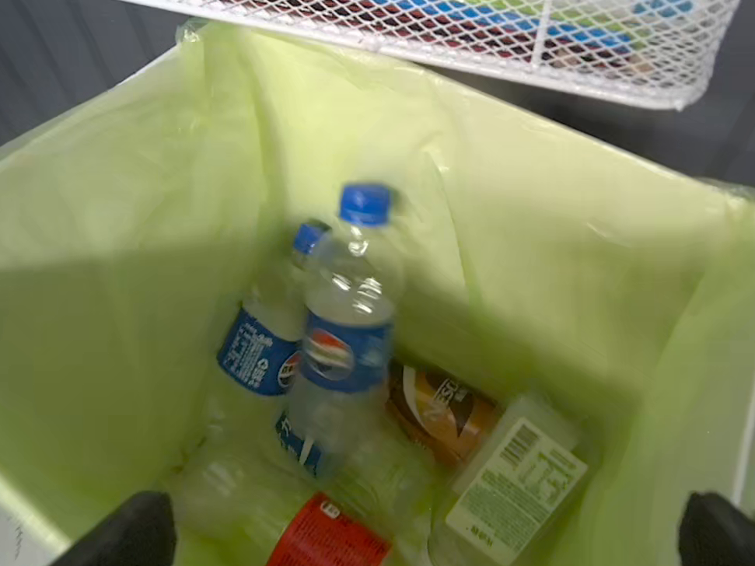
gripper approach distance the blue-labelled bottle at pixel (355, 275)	246 millimeters
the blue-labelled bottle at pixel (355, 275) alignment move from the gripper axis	left: 48 millimeters, then down: 105 millimeters
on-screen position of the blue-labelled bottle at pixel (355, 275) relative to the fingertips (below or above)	above
